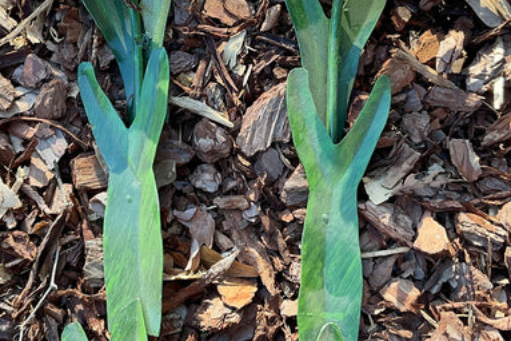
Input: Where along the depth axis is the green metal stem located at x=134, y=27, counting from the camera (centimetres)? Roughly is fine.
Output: 70 centimetres or so.
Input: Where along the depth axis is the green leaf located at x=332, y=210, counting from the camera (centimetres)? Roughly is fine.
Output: 68 centimetres or so.
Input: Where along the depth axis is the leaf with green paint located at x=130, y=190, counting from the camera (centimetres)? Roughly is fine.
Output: 68 centimetres or so.
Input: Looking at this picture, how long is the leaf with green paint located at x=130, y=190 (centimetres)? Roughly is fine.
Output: 14 centimetres, roughly.
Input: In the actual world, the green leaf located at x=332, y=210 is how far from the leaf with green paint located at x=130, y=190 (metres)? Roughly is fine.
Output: About 0.10 metres.
